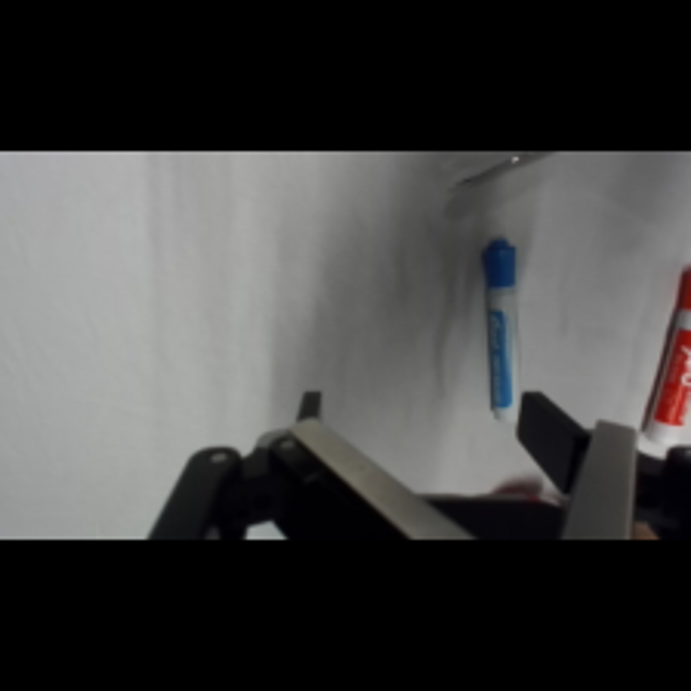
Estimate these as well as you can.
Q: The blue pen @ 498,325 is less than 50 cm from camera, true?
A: yes
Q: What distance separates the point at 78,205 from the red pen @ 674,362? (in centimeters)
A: 41.5 cm
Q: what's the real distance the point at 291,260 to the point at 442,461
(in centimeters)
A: 19.0 cm
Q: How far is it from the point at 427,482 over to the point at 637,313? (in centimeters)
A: 19.1 cm
